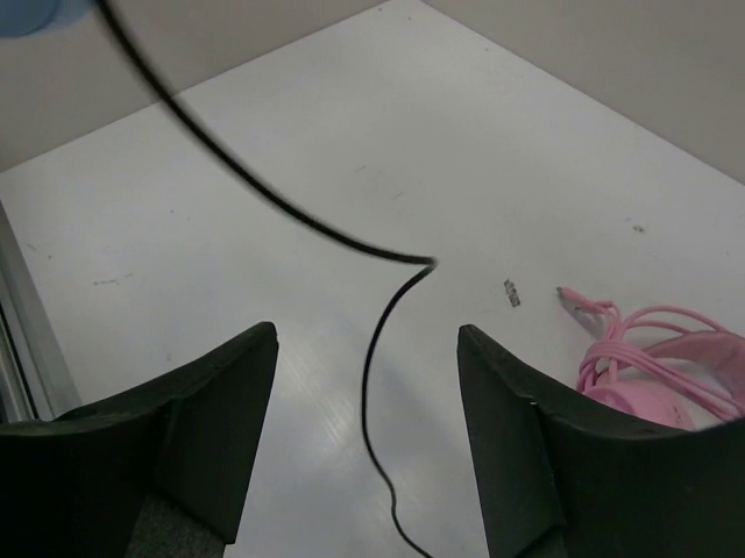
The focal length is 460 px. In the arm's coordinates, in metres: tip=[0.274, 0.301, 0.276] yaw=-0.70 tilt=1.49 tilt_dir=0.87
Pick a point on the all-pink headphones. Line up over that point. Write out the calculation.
All-pink headphones: at (650, 398)
Spot straight below the gripper: (394, 489)
Offset right in the image ≈ 0.168 m
Offset up in the image ≈ 0.035 m
Image right, in the arm's axes = (cos(yaw), sin(yaw)) = (cos(-0.70), sin(-0.70)) = (0.765, -0.644)
Image up, in the arm's axes = (-sin(yaw), cos(yaw)) = (0.644, 0.765)
Move = offset right · image right + offset up · image up = 0.168 · (0.765, -0.644) + 0.035 · (0.644, 0.765) = (0.151, -0.081) m
Target = tip + move = (0.274, 0.301) + (0.151, -0.081) = (0.425, 0.220) m
Distance to move = √(0.151² + (-0.081)²) = 0.171 m
Lined up already (within 0.02 m)? 0.171 ≥ 0.02, so no
